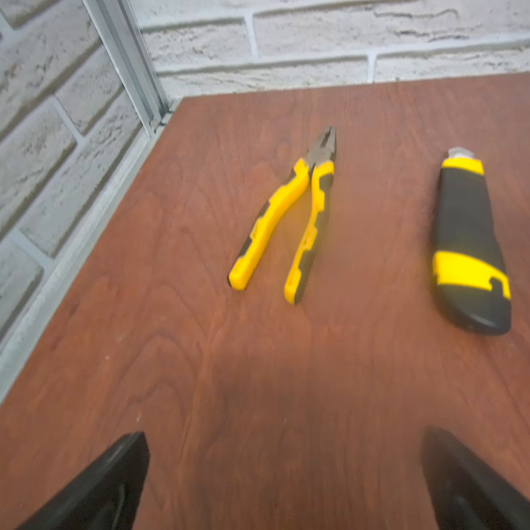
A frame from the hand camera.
If a robot asked for the rightmost of the black-and-yellow utility knife at (465,238) and the yellow-handled pliers at (264,228) picked the black-and-yellow utility knife at (465,238), did it make a mistake? no
Measuring each object's horizontal distance from the right edge of the image, which is closer, the yellow-handled pliers at (264,228) or the black-and-yellow utility knife at (465,238)? the black-and-yellow utility knife
